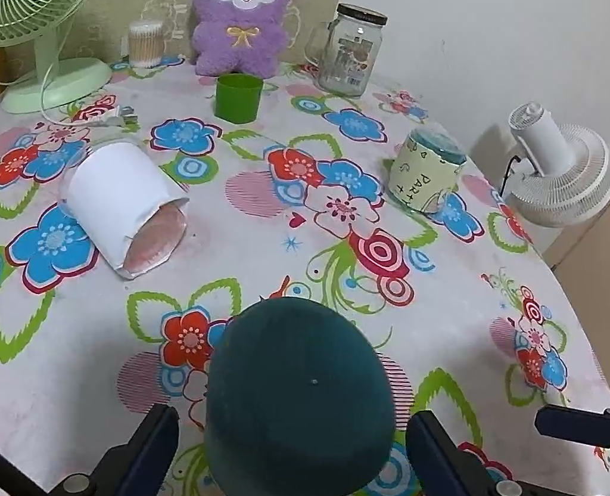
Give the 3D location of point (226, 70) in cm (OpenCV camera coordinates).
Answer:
(-11.1, -26.9, 49.1)

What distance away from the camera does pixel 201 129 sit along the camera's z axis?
0.379 m

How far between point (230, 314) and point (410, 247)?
17.0 cm

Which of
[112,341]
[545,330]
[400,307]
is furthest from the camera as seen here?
[545,330]

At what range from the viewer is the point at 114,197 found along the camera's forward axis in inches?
7.82

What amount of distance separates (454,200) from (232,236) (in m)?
0.259

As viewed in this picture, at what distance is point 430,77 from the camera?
2.249ft

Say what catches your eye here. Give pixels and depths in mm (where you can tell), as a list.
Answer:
- flowered tablecloth [227,232]: 277 mm
- white paper-wrapped cup [125,208]: 196 mm
- glass jar [355,50]
- green cup [239,98]: 378 mm
- purple plush [242,15]: 441 mm
- white fan [560,173]: 655 mm

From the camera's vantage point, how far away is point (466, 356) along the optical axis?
0.247m

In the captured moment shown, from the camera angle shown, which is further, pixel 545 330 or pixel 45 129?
pixel 45 129

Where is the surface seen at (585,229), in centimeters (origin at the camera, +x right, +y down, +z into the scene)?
(100.7, -12.0, 104.1)

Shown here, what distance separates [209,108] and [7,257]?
28.8 cm

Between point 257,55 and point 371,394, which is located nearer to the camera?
point 371,394

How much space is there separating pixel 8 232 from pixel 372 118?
1.502 feet

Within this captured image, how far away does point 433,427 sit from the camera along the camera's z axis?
95mm

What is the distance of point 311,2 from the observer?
0.531 meters

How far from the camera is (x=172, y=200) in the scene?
0.211 m

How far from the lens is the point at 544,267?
36.2cm
